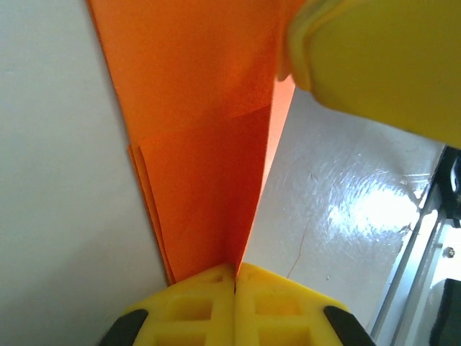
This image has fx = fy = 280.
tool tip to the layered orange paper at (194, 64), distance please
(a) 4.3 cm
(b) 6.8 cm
b
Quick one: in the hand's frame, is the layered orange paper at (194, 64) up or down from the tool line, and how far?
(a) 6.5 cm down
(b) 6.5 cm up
b
